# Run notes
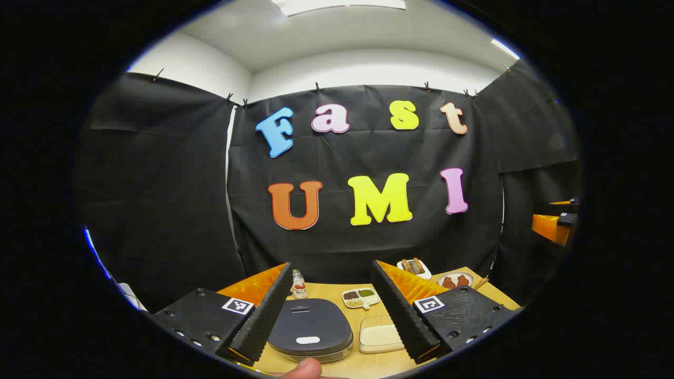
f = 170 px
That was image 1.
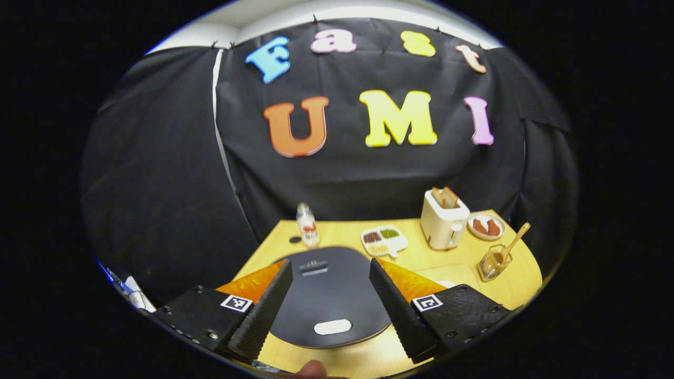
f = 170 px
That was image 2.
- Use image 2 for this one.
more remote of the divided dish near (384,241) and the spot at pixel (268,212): The spot at pixel (268,212).
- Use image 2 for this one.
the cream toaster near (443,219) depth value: 16 inches.
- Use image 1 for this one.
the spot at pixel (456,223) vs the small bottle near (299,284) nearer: The small bottle near (299,284).
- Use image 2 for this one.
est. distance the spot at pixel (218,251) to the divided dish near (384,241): 33 inches.
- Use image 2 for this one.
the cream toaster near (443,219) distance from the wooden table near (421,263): 7 inches.
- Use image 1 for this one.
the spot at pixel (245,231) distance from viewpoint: 36 inches.
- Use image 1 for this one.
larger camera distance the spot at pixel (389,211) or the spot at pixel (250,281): The spot at pixel (389,211).
